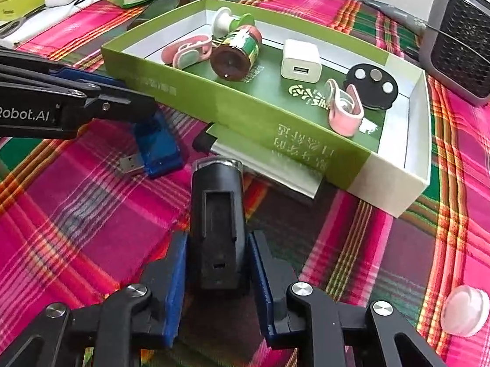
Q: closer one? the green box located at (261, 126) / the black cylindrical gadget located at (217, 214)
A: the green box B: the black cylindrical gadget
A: B
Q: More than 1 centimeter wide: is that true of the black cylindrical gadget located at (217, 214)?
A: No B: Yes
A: B
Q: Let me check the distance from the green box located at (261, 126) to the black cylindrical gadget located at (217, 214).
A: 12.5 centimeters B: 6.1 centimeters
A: B
